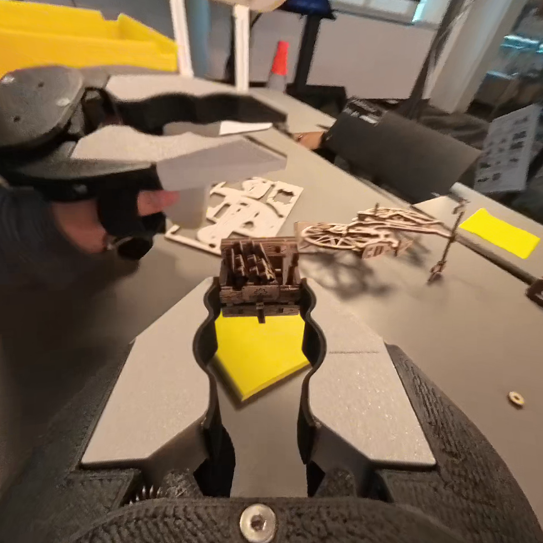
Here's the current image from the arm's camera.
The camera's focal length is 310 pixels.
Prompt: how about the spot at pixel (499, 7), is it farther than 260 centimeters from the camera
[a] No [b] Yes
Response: [b]

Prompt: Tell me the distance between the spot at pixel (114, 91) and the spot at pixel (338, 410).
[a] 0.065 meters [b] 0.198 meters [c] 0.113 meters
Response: [b]

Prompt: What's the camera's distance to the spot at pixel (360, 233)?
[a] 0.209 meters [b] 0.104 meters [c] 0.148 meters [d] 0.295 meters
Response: [d]

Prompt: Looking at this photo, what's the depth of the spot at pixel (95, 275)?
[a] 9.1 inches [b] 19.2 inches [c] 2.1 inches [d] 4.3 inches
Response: [a]

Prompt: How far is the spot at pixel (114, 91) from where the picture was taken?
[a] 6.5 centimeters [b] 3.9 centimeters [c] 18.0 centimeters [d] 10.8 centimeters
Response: [c]

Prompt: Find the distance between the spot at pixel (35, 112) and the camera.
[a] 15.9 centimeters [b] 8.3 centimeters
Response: [a]

